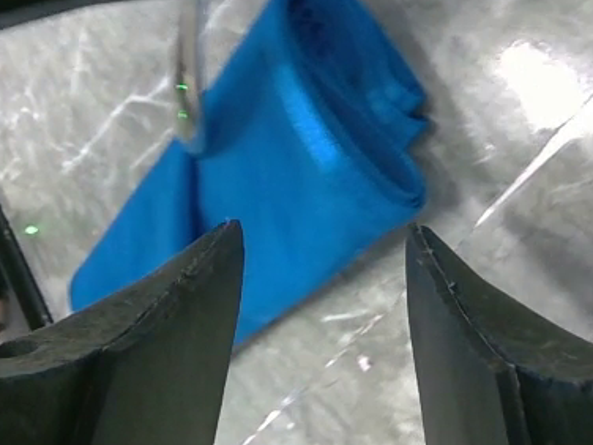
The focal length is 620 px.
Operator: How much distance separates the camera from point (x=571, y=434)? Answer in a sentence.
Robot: The distance between the lens and point (x=571, y=434) is 4.9 cm.
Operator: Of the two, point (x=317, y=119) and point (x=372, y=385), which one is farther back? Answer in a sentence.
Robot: Between point (x=317, y=119) and point (x=372, y=385), the greater distance from the camera belongs to point (x=372, y=385).
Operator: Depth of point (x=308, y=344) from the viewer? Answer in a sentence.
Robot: The range from the camera to point (x=308, y=344) is 25.1 cm.
